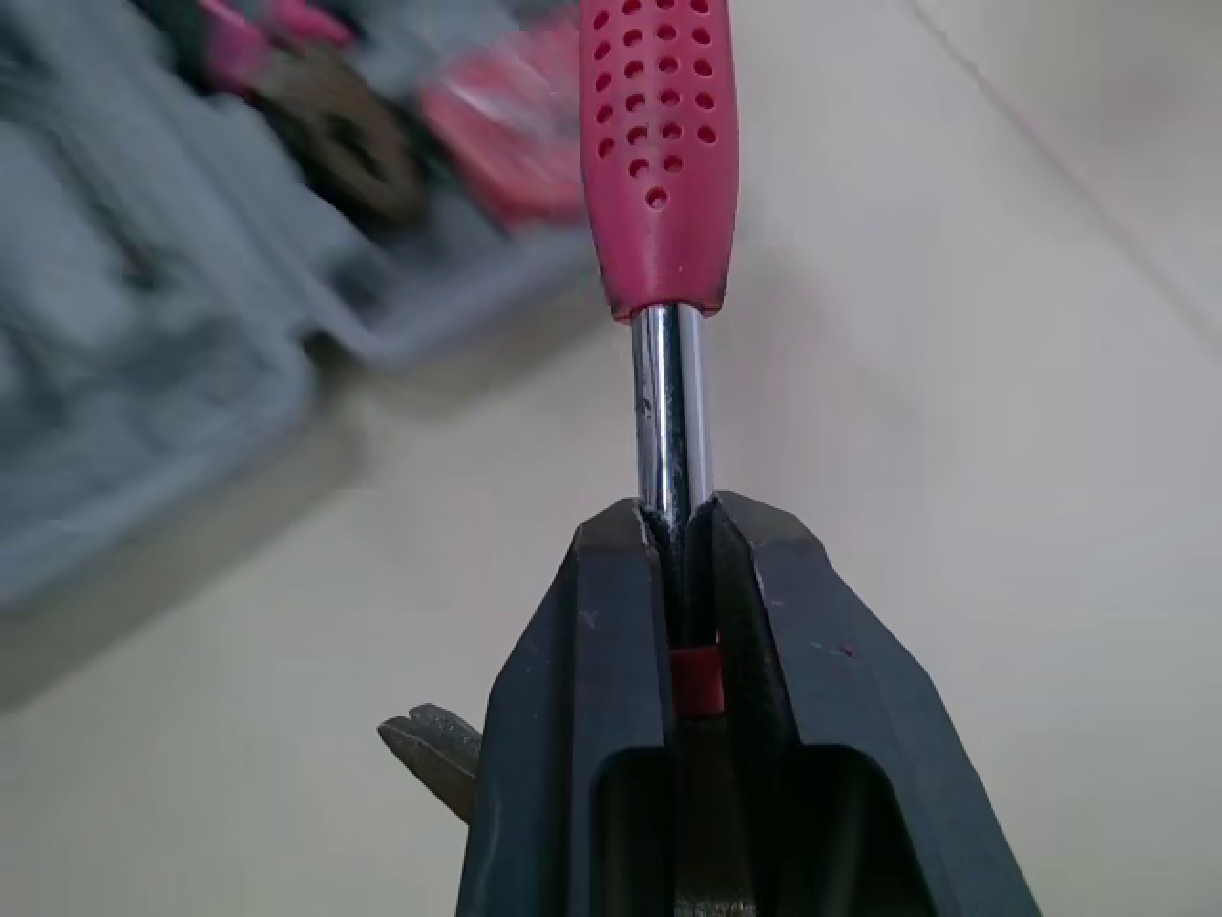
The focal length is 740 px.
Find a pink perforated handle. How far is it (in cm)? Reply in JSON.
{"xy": [659, 119], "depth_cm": 10.1}
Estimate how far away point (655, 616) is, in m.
0.068
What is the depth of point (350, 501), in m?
0.178
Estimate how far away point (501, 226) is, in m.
0.192
